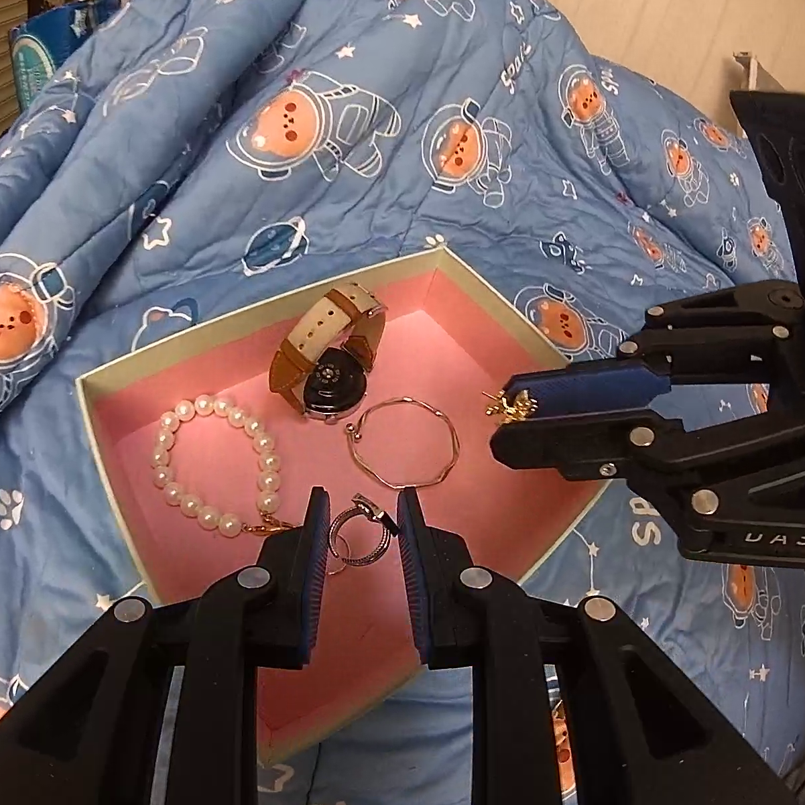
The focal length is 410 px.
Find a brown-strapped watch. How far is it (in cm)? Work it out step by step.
Pixel: (330, 385)
Edge pixels: (293, 408), (377, 299)
Size in pixels = sqrt((377 - 293)^2 + (408 - 299)^2) = 138 px
True size: about 6.1 cm
Depth = focal length * true size / size in pixels = 410 * 6.1 / 138 = 18.1 cm
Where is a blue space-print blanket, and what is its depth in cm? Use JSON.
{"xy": [267, 127], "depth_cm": 20.7}
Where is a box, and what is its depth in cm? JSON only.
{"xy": [453, 342], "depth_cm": 24.2}
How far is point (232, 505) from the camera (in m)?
0.162
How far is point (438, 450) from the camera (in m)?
0.197
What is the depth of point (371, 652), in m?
0.138
